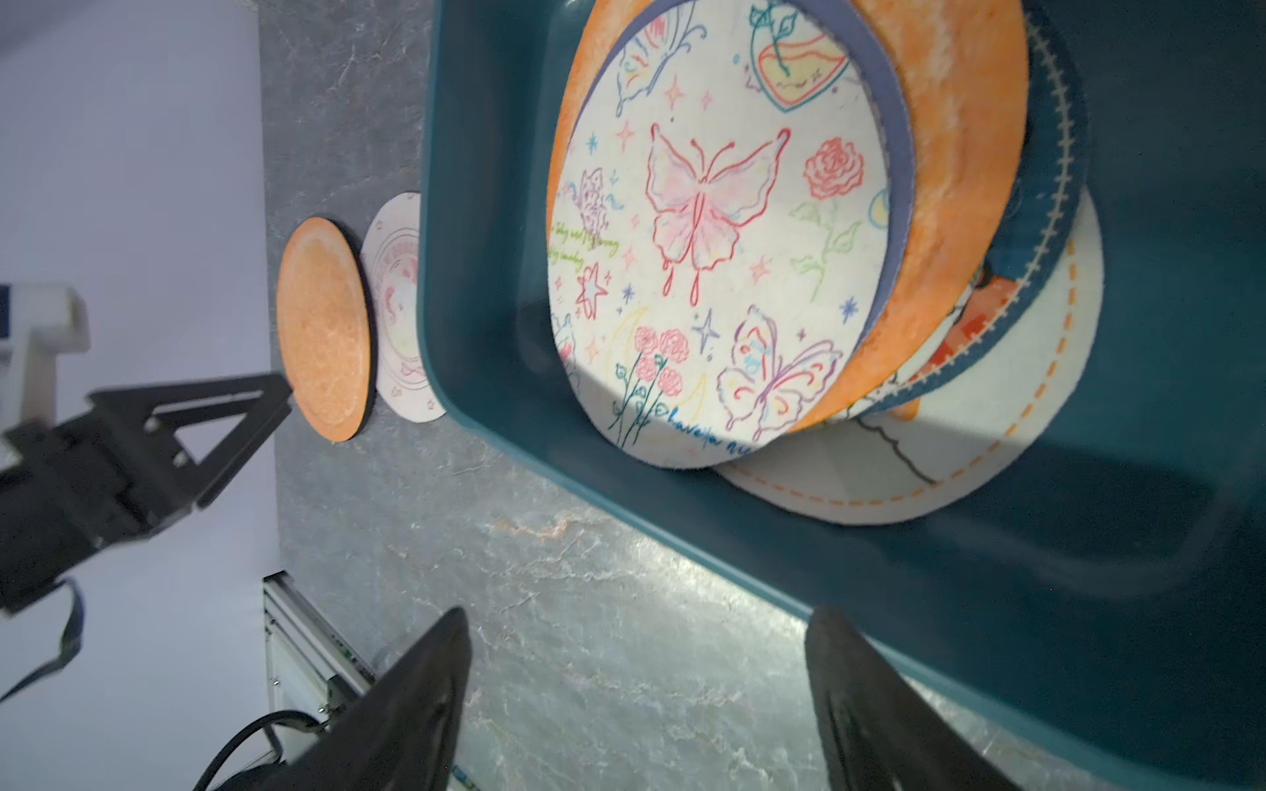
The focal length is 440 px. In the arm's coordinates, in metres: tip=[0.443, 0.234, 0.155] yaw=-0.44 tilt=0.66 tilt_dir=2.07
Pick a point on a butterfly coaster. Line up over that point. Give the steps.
Butterfly coaster: at (719, 240)
Spot straight below the gripper: (779, 489)
Error right in the picture ≈ -0.025 m
Error up in the picture ≈ 0.100 m
Picture right, in the arm's axes = (cos(yaw), sin(yaw)) = (cos(-0.44), sin(-0.44)) = (0.905, -0.426)
Picture up, in the arm's axes = (-sin(yaw), cos(yaw)) = (0.426, 0.905)
Move = error right * picture right + error up * picture up = -0.025 * (0.905, -0.426) + 0.100 * (0.426, 0.905) = (0.020, 0.101) m
New position = tip + move = (0.443, 0.234) + (0.020, 0.101) = (0.463, 0.335) m
Length of the move = sqrt(0.020^2 + 0.101^2) = 0.103 m
Lined up before the move (within 0.02 m)? 0.103 >= 0.02, so no
